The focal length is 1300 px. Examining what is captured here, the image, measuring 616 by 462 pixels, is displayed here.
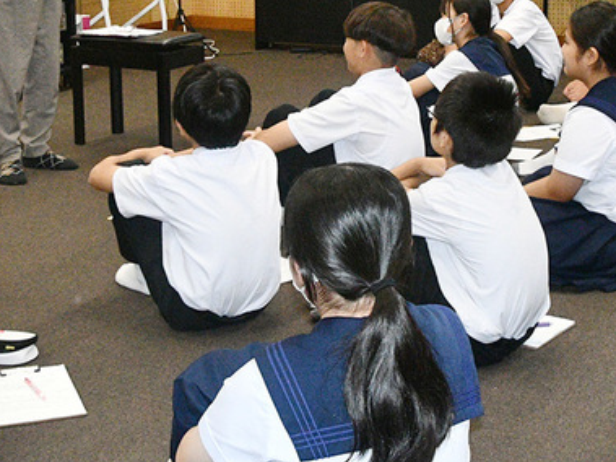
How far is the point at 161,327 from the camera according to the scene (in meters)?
3.61

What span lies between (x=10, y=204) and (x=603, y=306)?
7.41 feet

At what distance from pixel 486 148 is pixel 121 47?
9.53ft

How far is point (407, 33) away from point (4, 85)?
1.84 meters

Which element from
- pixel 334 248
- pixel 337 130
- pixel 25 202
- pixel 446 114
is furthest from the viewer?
pixel 25 202

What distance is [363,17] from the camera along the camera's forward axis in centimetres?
400

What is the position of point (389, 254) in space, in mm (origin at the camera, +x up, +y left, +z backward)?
(-34, -119, -1902)

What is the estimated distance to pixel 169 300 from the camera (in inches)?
137

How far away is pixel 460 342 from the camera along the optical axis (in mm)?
1895

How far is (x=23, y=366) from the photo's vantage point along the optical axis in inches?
133

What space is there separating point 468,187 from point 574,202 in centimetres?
89

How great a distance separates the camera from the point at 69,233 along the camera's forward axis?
14.7 ft

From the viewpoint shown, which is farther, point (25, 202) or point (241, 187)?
point (25, 202)

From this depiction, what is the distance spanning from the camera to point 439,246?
3136mm

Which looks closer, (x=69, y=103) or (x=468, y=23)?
(x=468, y=23)

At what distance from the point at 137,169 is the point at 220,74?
0.33 metres

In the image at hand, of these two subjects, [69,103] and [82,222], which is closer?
[82,222]

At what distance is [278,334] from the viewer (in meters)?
3.52

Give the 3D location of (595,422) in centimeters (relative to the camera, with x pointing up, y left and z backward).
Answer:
(-44, -66, -297)

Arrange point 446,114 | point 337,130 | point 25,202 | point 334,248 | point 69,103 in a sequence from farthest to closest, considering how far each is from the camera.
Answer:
point 69,103
point 25,202
point 337,130
point 446,114
point 334,248

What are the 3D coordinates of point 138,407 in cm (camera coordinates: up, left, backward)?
(-40, 39, -310)

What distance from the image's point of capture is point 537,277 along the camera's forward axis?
3.12 metres

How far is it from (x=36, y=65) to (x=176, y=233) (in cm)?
211
